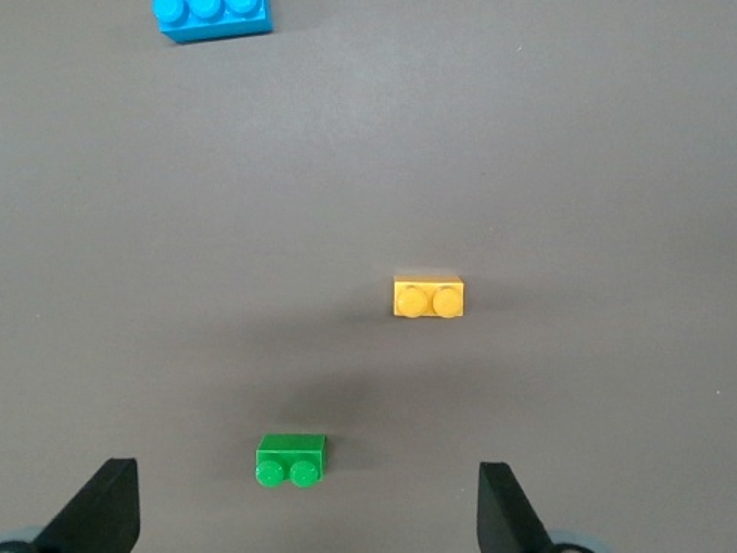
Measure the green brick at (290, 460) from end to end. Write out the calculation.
Actual span ≈ 6.5 cm
Edge pixels: (256, 460), (325, 460)
Span in pixels = 325 − 256 = 69 px
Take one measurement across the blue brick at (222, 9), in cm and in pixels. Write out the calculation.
Actual span ≈ 9.3 cm
Edge pixels: (157, 18), (268, 4)
Span in pixels = √((268 − 157)² + (18 − 4)²) = 112 px
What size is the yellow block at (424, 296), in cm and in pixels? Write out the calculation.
Actual span ≈ 6.1 cm
Edge pixels: (393, 296), (462, 296)
Span in pixels = 462 − 393 = 69 px
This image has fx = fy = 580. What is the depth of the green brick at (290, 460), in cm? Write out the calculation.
Distance = focal length × actual span / span in pixels = 580 × 6.5 / 69 = 54.6 cm
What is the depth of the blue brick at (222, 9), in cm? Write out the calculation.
Distance = focal length × actual span / span in pixels = 580 × 9.3 / 112 = 48.2 cm
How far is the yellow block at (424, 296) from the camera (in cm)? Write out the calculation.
Distance = focal length × actual span / span in pixels = 580 × 6.1 / 69 = 51.3 cm
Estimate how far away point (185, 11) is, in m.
0.49
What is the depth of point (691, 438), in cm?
56.9
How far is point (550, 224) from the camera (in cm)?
54.4
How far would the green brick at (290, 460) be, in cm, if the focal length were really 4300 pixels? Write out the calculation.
Distance = focal length × actual span / span in pixels = 4300 × 6.5 / 69 = 405.1 cm
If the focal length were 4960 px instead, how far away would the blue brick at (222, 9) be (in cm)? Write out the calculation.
Distance = focal length × actual span / span in pixels = 4960 × 9.3 / 112 = 411.9 cm
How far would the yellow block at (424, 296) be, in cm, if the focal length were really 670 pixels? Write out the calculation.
Distance = focal length × actual span / span in pixels = 670 × 6.1 / 69 = 59.2 cm
